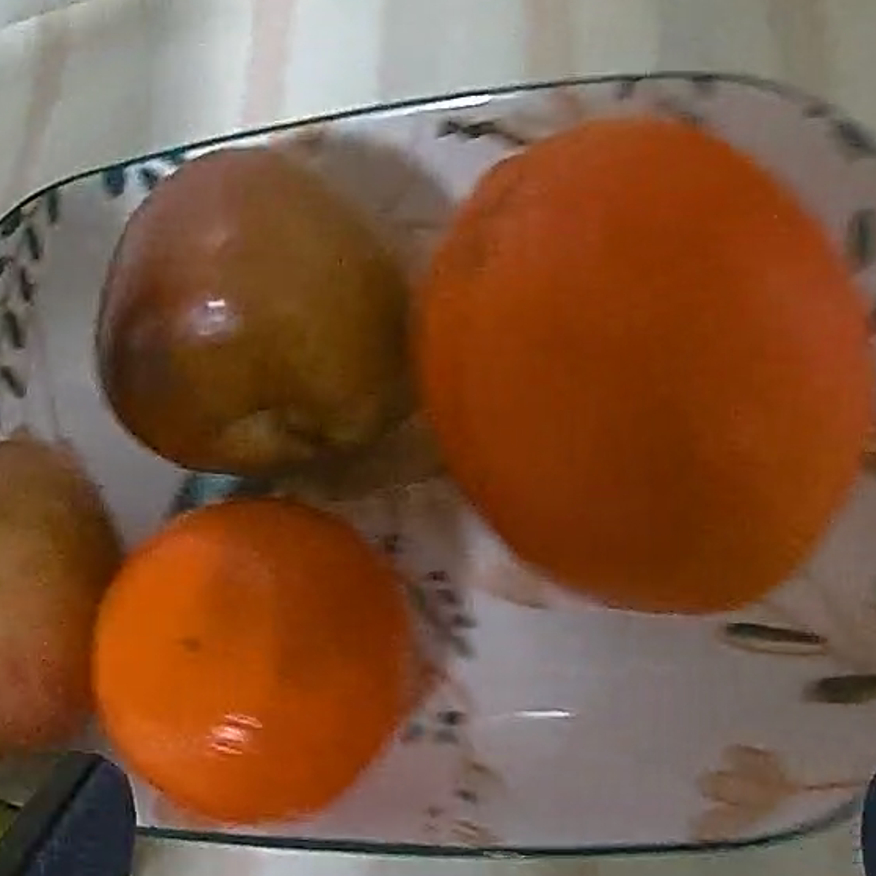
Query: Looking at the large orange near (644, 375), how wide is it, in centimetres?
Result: ~7.5cm.
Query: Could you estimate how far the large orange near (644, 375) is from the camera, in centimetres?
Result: ~13.5cm.
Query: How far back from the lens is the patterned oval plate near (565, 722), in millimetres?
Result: ~194mm.
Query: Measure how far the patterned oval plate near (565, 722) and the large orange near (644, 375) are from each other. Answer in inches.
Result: ~3.4in.
